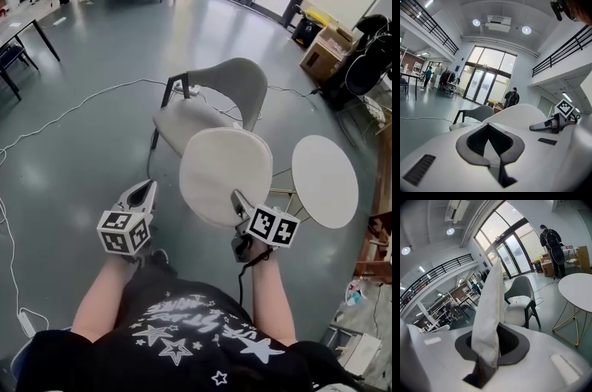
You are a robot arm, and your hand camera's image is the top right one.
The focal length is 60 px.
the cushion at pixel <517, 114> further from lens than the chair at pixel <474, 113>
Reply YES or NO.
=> NO.
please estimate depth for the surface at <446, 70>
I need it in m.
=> 2.623m.
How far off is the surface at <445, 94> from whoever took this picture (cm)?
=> 252.2cm.
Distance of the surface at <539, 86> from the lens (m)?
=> 3.184m.
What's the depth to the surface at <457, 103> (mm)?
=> 2258mm.
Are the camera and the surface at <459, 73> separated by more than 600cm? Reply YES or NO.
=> NO.
